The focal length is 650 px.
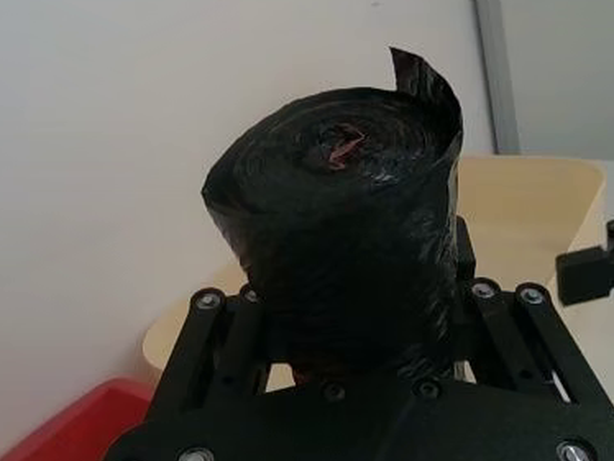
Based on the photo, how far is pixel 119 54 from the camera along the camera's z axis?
434 millimetres

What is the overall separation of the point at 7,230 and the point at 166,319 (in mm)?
137

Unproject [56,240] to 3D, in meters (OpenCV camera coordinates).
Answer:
(-0.155, 0.006, 0.410)

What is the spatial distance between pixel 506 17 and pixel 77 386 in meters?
0.673

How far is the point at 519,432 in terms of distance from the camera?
11.4 cm

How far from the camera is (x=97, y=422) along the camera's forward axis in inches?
16.42

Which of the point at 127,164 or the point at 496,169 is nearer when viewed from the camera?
the point at 127,164

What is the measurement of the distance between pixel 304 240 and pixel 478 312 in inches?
2.03

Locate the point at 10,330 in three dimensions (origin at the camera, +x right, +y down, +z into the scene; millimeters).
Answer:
(-172, 58, 388)

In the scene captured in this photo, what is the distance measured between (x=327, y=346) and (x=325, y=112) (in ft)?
0.176

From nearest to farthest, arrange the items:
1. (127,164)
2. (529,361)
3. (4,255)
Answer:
(529,361) < (4,255) < (127,164)

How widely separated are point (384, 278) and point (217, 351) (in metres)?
0.047

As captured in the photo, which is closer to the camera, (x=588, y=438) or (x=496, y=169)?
(x=588, y=438)

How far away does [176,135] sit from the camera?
1.597ft

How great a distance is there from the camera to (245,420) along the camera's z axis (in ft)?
0.409

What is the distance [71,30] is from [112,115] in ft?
0.201

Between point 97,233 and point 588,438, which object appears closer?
point 588,438

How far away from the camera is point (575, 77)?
0.801 meters

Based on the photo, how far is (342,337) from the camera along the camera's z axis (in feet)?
0.468

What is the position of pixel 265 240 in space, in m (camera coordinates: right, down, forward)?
(-0.008, 0.002, 0.129)

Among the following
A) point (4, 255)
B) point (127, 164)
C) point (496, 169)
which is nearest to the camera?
point (4, 255)

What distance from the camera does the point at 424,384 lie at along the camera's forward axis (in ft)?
0.419

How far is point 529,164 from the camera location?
0.625 metres
